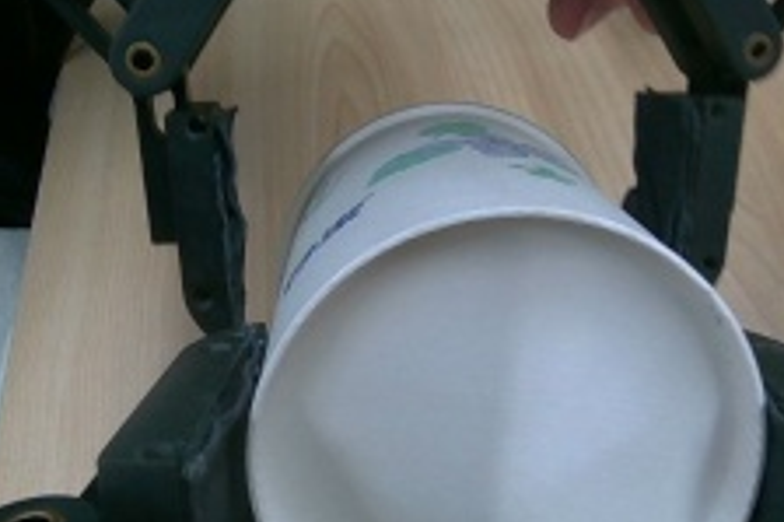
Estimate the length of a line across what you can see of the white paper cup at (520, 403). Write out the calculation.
True span: about 5.2 cm
Edge pixels: (270, 348), (762, 458)
Apparent span = sqrt((762 - 270)^2 + (458 - 348)^2) = 504 px
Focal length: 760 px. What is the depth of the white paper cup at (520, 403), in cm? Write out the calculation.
Distance = focal length * true span / apparent span = 760 * 5.2 / 504 = 7.8 cm
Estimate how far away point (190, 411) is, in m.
0.077
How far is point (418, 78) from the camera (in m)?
0.313
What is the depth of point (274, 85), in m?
0.321
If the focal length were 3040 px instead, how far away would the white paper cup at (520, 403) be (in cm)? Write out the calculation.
Distance = focal length * true span / apparent span = 3040 * 5.2 / 504 = 31.4 cm
